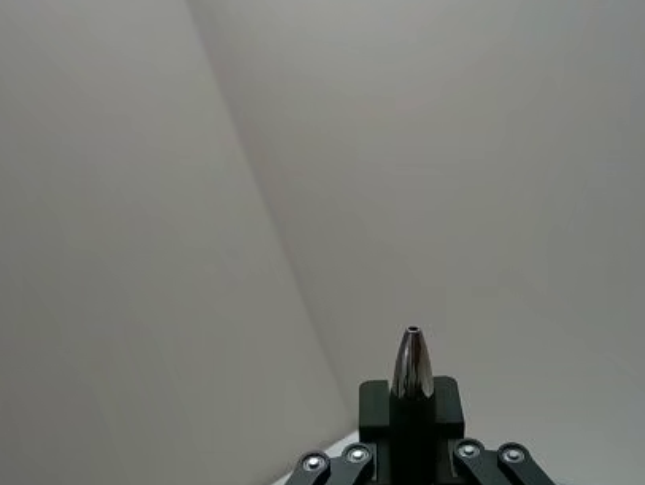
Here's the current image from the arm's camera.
### If I'm looking through this camera, how far away is pixel column 528, row 420? Reply in plain English.
618 mm or so.

### Is it the case that pixel column 574, row 477 is closer to the camera than pixel column 280, row 46? True or false?
True

### Q: distance between pixel column 272, row 170 and pixel column 213, row 296? Reply in plain English.
Just about 193 mm.

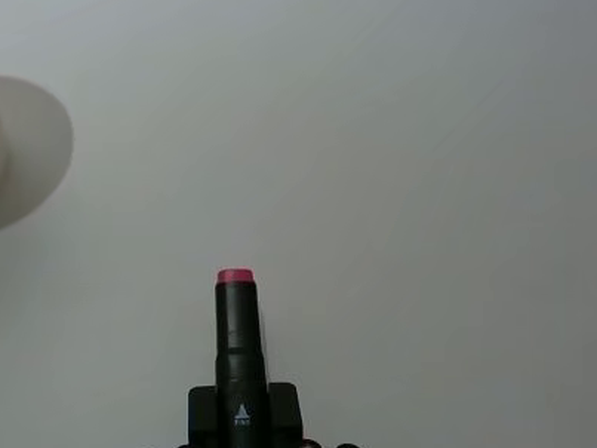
### If I'm looking through this camera, how far away is pixel column 329, row 140? Reply in plain English.
263 mm or so.

### Q: distance between pixel column 405, row 414 and pixel column 491, row 180? Reply in plain English.
Just about 112 mm.

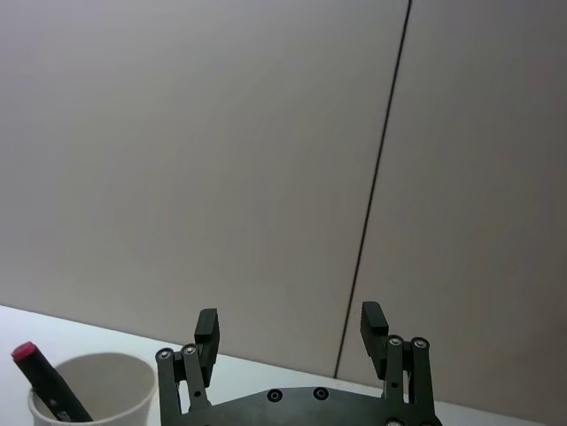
### If I'm looking through this camera, how far away is pixel column 537, row 37? Reply in plain English.
408 mm or so.

### Q: distance between pixel column 537, row 37 and pixel column 391, row 68? Reply in plain English.
Just about 168 mm.

